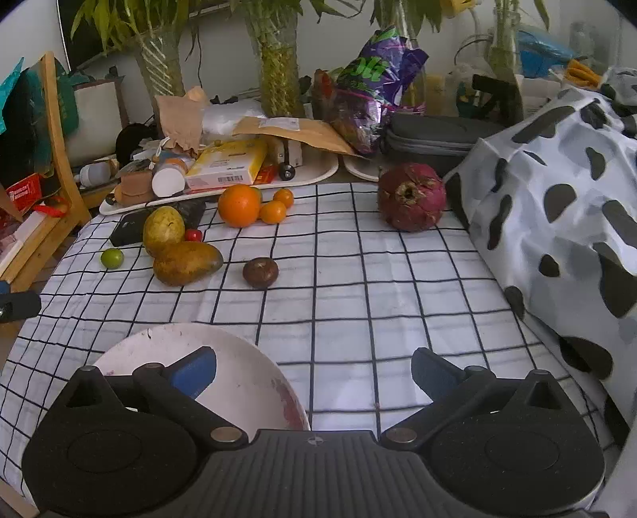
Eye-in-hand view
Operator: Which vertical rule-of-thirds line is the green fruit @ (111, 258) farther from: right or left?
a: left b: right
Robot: b
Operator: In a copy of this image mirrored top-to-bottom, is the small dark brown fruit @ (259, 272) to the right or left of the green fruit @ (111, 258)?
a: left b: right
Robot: b
